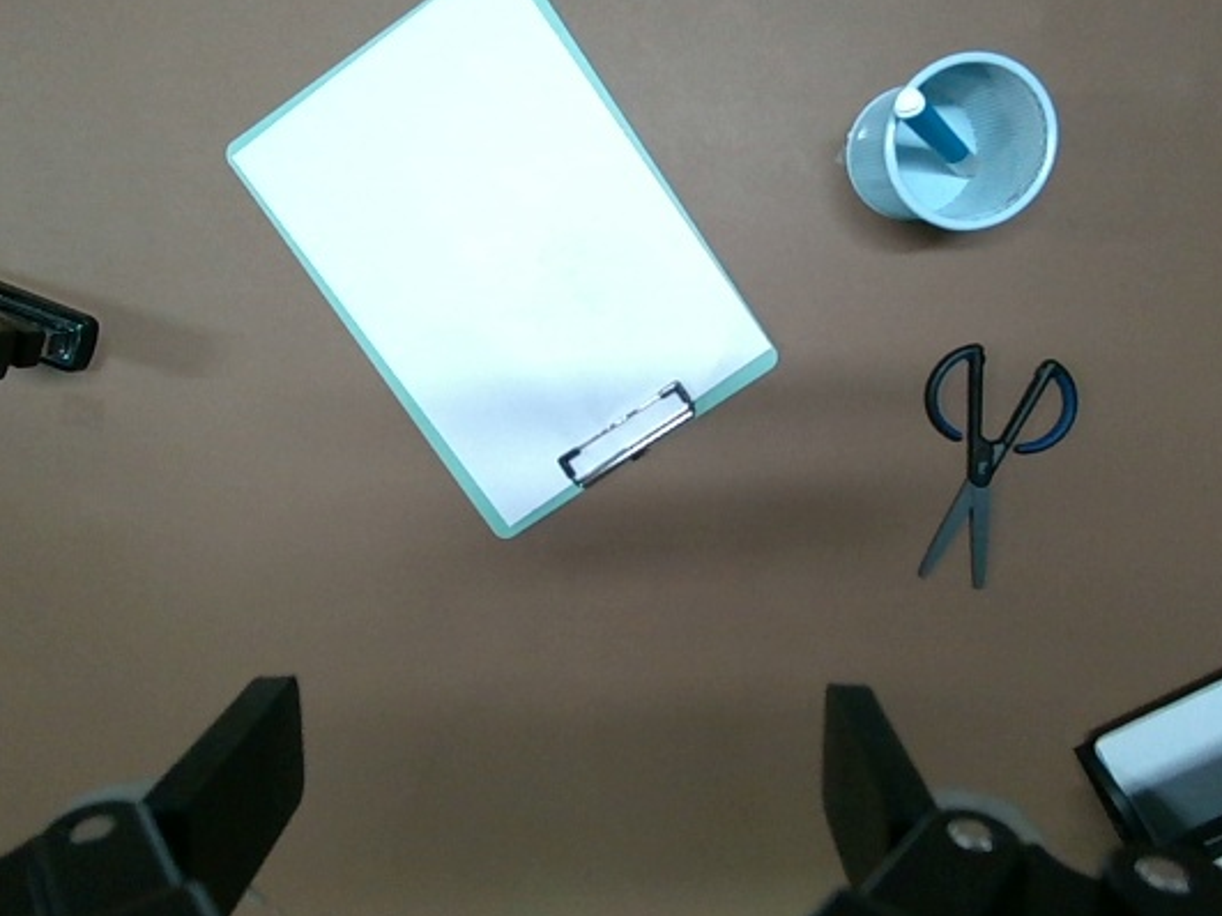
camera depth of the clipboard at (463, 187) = 561 mm
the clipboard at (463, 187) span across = 221 mm
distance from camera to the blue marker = 438 mm
